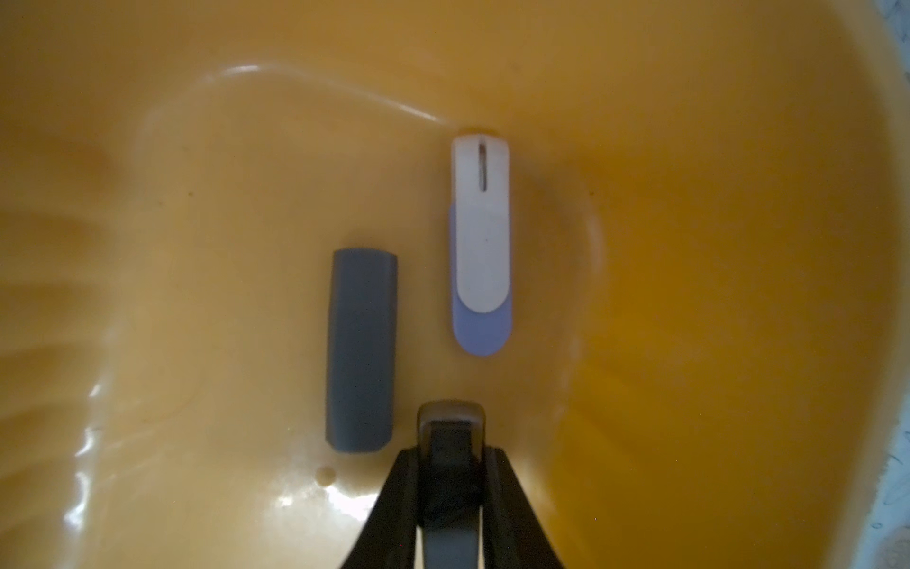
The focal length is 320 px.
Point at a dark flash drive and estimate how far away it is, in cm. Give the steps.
Location: (365, 269)
Endpoints: (327, 349), (395, 351)
Span in pixels = sqrt((395 - 327)**2 + (351 - 349)**2) = 68 px
Real span ~ 1.9 cm
Depth = focal length * real span / span in pixels = 320 * 1.9 / 68 = 8.9 cm
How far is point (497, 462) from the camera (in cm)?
8.5
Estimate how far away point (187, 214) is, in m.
0.089
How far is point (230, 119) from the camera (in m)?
0.089
